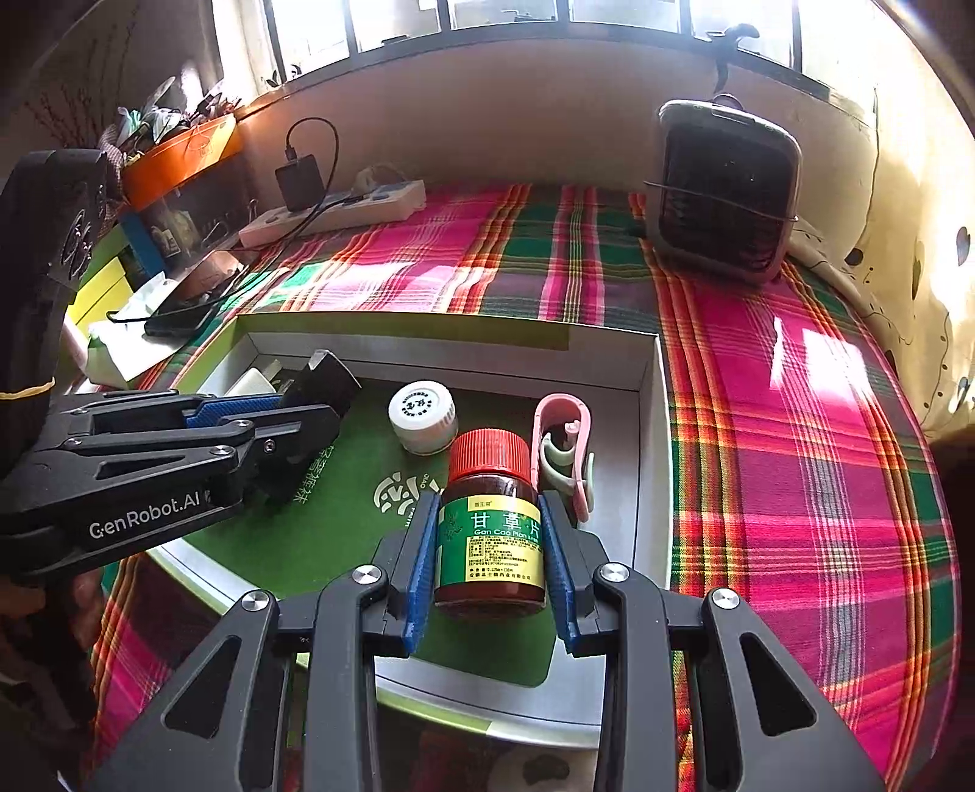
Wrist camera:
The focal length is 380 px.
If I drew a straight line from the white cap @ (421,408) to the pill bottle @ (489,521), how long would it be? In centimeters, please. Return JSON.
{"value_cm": 6.7}

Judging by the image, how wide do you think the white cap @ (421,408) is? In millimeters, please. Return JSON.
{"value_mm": 26}

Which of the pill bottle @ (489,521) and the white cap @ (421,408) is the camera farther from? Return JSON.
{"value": "white cap"}

